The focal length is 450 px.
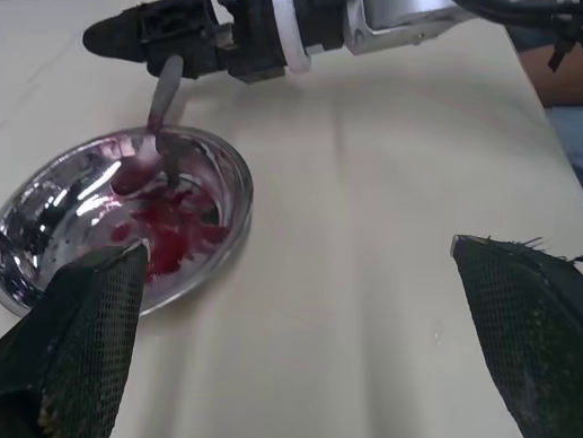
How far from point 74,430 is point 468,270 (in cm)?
8.1

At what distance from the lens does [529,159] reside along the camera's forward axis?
260mm

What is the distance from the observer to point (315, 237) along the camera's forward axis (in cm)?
23.3

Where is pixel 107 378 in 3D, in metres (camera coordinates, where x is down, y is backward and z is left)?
(0.028, -0.075, 0.032)

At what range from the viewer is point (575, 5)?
0.208 m

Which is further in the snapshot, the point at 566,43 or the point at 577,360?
the point at 566,43

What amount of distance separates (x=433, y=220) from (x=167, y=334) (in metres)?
0.143

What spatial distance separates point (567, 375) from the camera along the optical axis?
2.67 inches

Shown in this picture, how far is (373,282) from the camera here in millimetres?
212

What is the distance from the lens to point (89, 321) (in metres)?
0.068

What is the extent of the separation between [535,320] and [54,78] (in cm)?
42.2

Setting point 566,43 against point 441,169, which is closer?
point 566,43

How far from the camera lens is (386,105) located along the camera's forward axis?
11.92 inches

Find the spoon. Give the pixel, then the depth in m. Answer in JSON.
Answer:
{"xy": [159, 121], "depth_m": 0.270}

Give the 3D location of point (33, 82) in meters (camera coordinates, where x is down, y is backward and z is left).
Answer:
(-0.122, -0.382, 0.232)

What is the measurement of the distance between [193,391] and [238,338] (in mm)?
29

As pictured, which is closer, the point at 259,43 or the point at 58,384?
the point at 58,384

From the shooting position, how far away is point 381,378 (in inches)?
7.14
